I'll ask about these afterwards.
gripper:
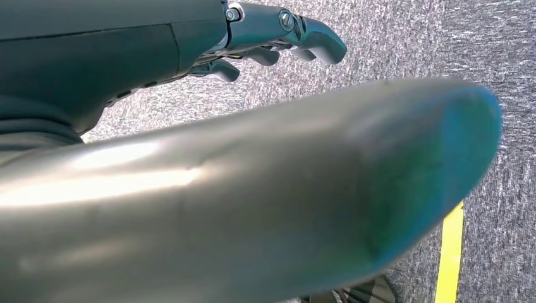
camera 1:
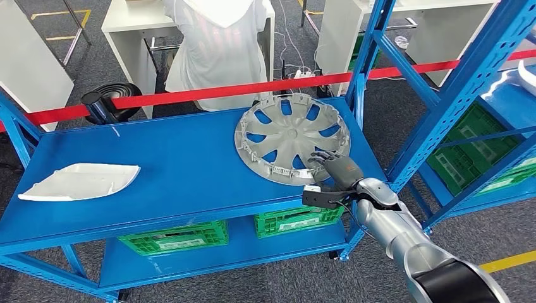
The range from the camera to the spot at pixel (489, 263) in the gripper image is 41 centimeters.
